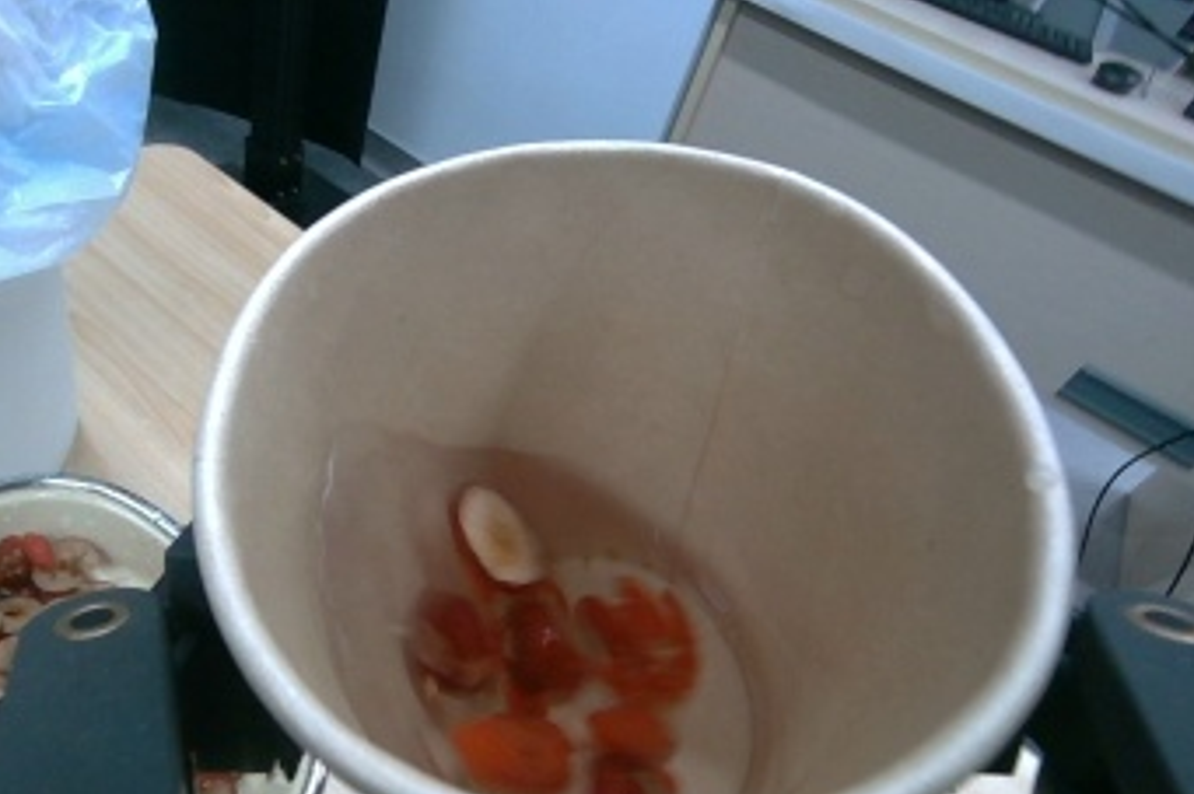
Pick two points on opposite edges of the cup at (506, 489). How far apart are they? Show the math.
Real size ≈ 8.0 cm
Endpoints: (197, 489), (1062, 489)
Size in pixels = 1062 − 197 = 865 px
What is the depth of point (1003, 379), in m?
0.08
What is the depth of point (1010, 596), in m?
0.07
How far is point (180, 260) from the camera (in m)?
0.52
